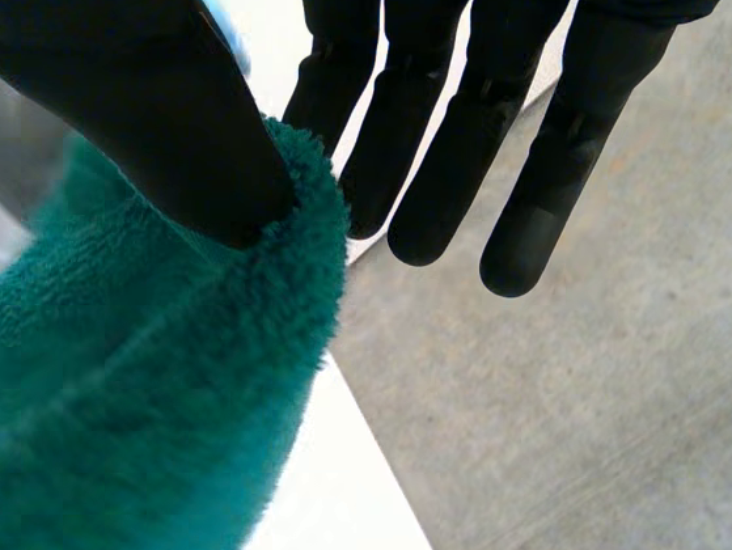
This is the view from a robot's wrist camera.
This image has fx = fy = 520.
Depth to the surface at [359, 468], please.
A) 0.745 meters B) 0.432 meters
A)
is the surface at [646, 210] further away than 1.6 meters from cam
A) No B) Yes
A)
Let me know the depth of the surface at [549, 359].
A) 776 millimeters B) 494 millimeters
A)
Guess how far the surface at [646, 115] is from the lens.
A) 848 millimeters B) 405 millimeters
A)
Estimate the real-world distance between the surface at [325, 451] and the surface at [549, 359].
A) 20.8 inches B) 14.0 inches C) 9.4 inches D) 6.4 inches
B)
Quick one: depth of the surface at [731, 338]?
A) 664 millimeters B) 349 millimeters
A)
